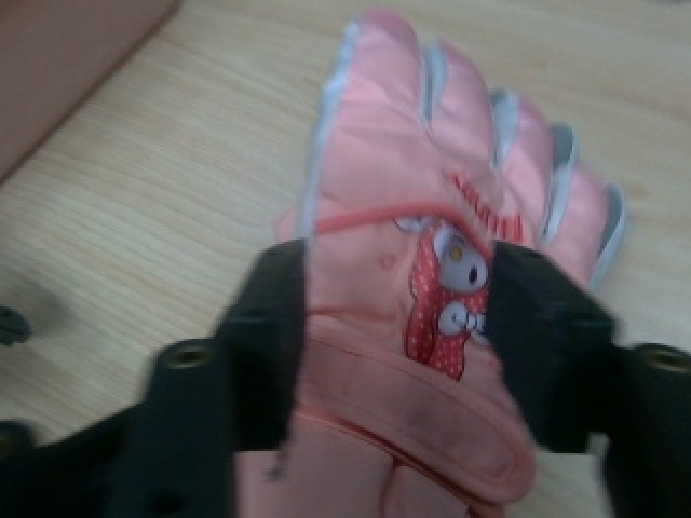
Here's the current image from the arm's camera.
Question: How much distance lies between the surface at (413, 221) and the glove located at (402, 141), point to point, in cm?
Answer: 2.6

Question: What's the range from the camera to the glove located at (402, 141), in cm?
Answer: 14.0

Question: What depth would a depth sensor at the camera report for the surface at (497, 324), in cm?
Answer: 9.0

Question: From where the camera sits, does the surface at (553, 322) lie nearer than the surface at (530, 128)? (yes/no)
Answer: Yes

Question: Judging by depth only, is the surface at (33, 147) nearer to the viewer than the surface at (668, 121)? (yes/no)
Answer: No

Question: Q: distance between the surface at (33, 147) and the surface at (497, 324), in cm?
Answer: 29.1

